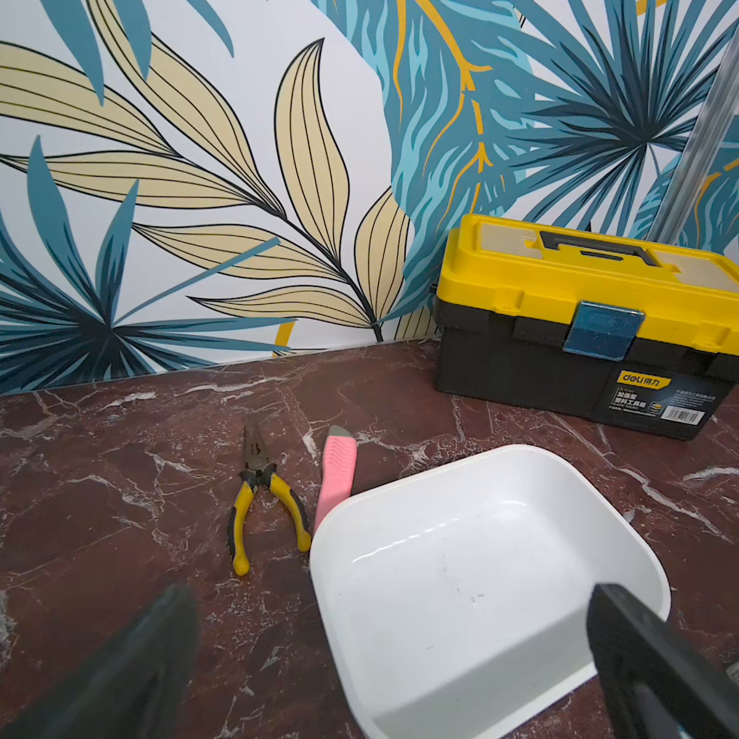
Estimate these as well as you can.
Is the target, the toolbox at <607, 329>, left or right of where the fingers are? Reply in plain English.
The lateral correction needed for the toolbox at <607, 329> is to the right.
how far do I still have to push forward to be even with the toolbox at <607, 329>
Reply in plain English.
Counting only the direction the gripper points, the toolbox at <607, 329> is ahead of the jaw tips by 34.4 cm.
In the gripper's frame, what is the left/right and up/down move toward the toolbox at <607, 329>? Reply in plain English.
Aligning the claw with the toolbox at <607, 329> in the gripper's frame takes 22.8 cm to the right and 7.5 cm down.
